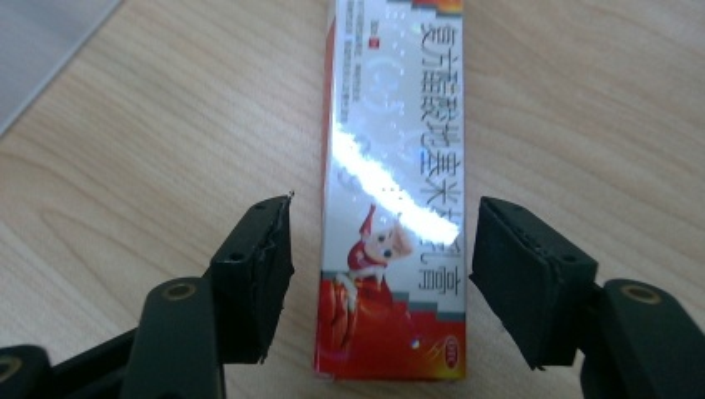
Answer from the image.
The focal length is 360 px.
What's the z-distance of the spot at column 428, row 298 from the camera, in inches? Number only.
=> 4.0
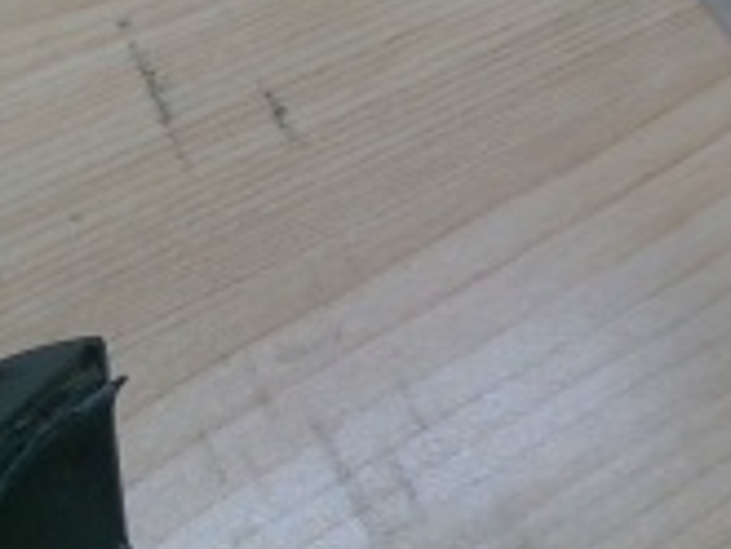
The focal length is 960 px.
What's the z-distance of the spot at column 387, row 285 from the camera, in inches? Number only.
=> 7.1
